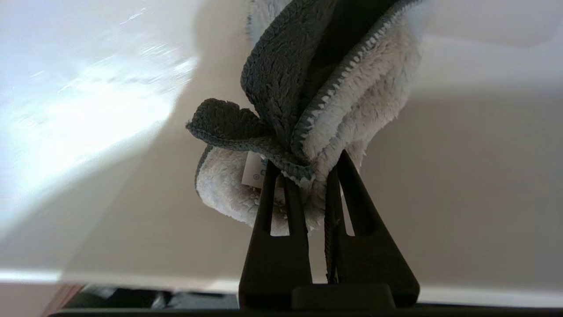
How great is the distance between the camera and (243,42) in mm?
180

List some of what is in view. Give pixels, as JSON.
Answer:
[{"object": "towel", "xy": [316, 92]}, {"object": "little white care tag", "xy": [253, 169]}]

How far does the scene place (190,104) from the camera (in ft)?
0.69
